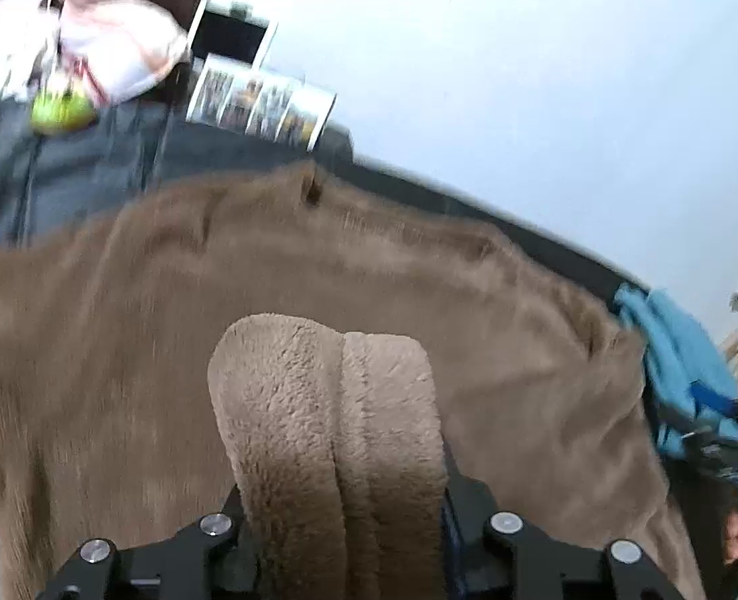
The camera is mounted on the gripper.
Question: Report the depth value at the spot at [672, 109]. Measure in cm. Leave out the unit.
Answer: 75.0

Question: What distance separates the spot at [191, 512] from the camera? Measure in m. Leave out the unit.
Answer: 0.154

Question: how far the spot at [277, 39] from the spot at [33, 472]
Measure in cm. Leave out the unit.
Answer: 108.5

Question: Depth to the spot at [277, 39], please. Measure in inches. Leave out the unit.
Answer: 35.3

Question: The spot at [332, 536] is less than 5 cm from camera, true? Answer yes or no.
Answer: No

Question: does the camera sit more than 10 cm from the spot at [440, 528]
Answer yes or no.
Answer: No

